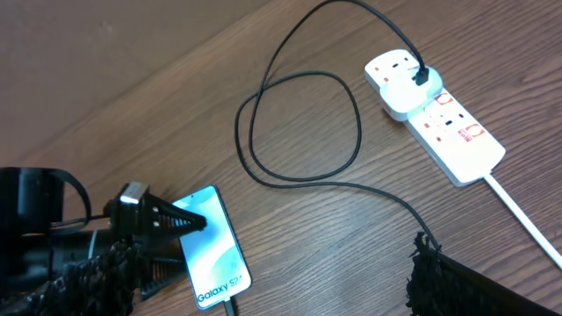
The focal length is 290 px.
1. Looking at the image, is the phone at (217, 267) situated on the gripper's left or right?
left
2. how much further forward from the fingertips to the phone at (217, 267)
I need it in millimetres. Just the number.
220
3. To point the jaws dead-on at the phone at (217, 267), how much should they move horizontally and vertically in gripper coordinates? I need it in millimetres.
86 to the left and 229 down
